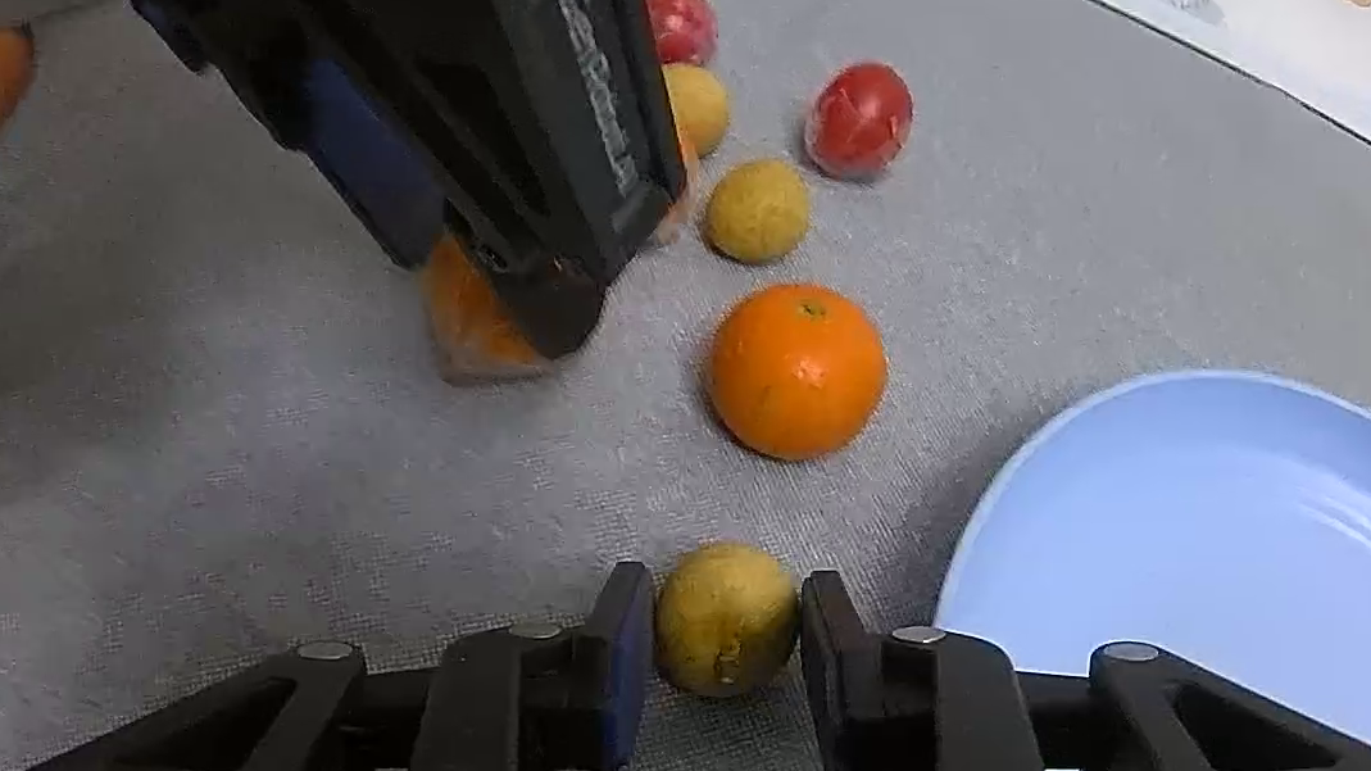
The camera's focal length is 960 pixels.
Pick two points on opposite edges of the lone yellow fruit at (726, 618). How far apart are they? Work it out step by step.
True size ≈ 2.5 cm
Edge pixels: (726, 542), (726, 697)
Size in pixels = 697 − 542 = 155 px
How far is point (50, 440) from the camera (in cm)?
17.4
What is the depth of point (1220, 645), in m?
0.184
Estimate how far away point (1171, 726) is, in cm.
7.5
